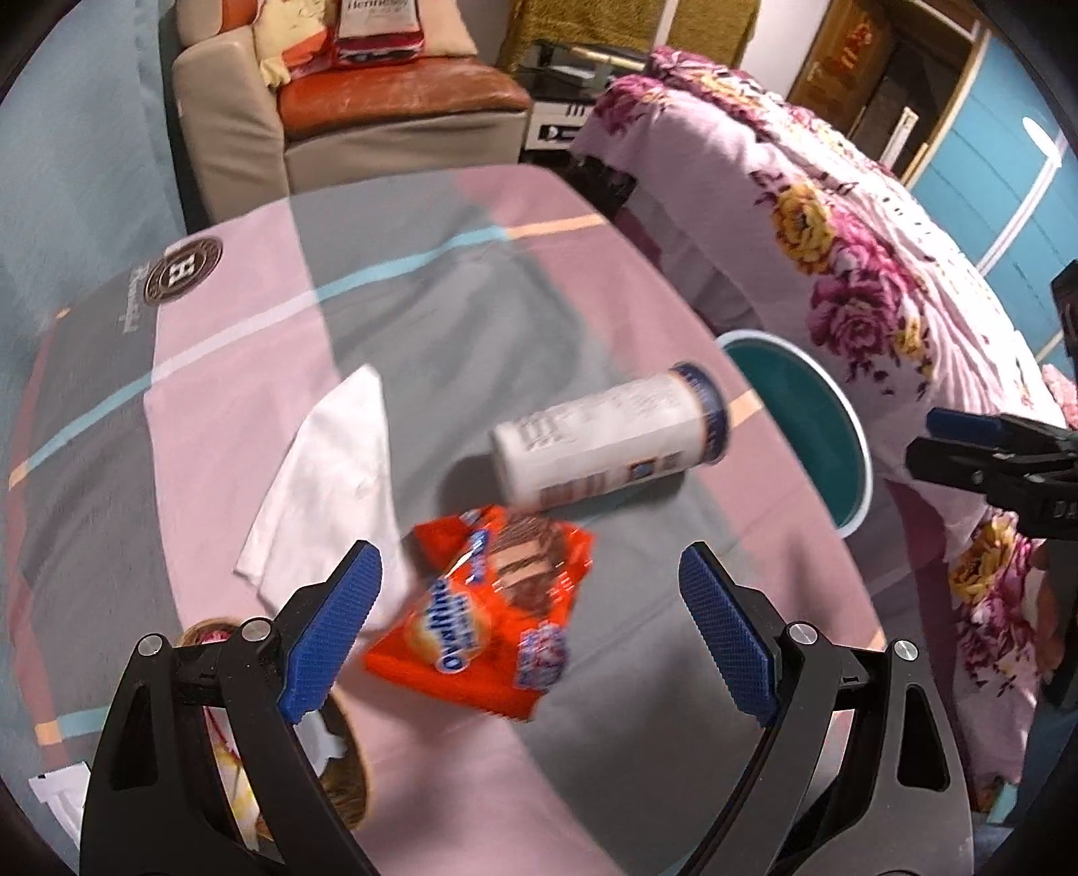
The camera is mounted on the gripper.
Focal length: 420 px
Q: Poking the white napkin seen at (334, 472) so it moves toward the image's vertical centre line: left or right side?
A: Left.
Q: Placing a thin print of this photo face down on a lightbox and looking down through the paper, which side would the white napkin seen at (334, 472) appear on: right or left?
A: Right.
